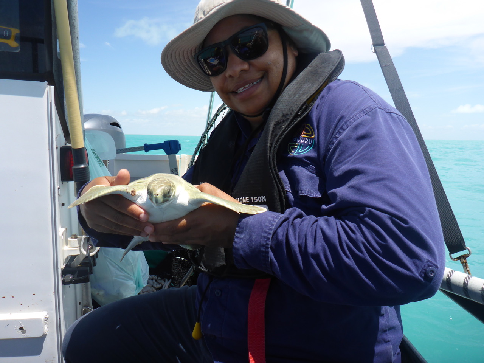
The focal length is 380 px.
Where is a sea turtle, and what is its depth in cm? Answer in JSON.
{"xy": [163, 199], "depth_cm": 61.7}
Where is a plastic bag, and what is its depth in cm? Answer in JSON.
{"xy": [118, 275], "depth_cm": 116.0}
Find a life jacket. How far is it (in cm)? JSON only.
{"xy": [261, 155], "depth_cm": 64.5}
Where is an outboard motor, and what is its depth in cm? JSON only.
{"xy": [106, 127], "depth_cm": 217.9}
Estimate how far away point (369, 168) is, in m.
0.519
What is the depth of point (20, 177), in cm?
67.0
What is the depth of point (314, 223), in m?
0.543
